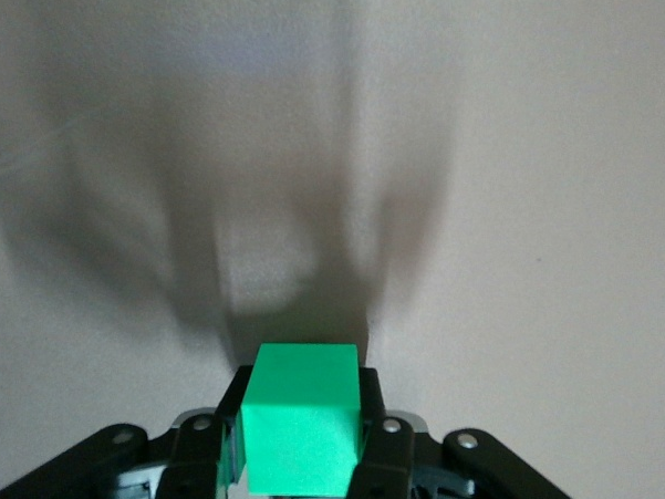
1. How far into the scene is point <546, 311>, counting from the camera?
Close to 16.6 cm.
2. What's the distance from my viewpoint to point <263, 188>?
13.6 cm, roughly.
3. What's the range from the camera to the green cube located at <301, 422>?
Depth: 12.7 cm.
